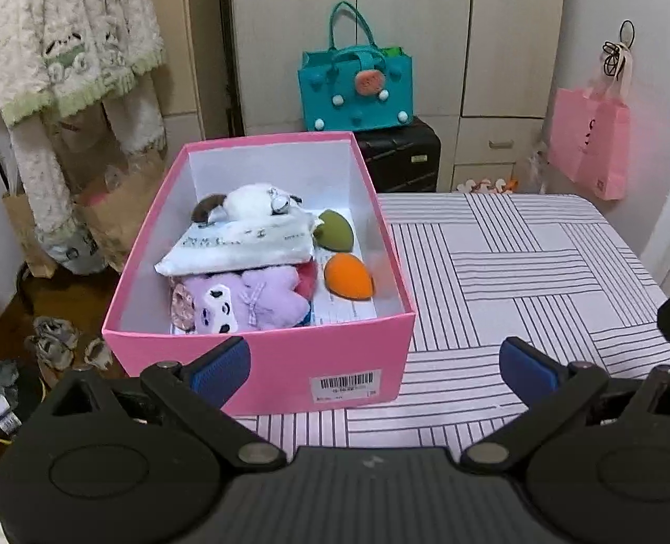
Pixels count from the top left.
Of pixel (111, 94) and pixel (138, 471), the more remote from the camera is pixel (111, 94).
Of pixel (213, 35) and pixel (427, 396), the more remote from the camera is pixel (213, 35).
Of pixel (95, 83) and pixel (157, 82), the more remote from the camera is pixel (157, 82).
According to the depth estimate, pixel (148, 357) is 23.6 centimeters from the camera.
